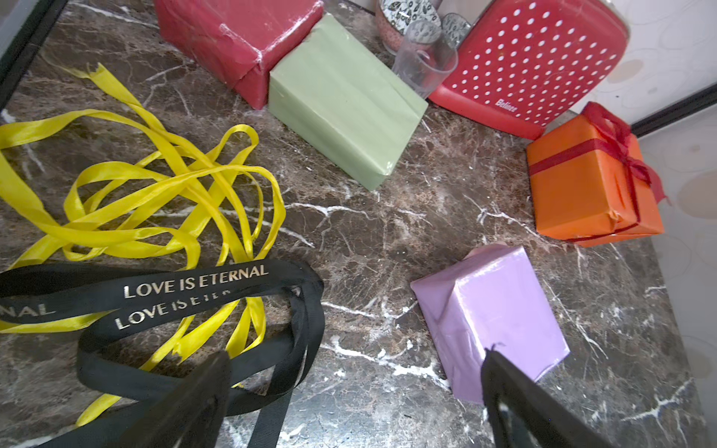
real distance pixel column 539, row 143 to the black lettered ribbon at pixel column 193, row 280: 60 centimetres
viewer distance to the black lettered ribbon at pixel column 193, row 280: 24 centimetres
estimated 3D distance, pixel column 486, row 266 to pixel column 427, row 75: 25 centimetres
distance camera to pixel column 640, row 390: 44 centimetres
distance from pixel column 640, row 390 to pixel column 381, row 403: 51 centimetres
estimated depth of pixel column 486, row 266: 29 centimetres
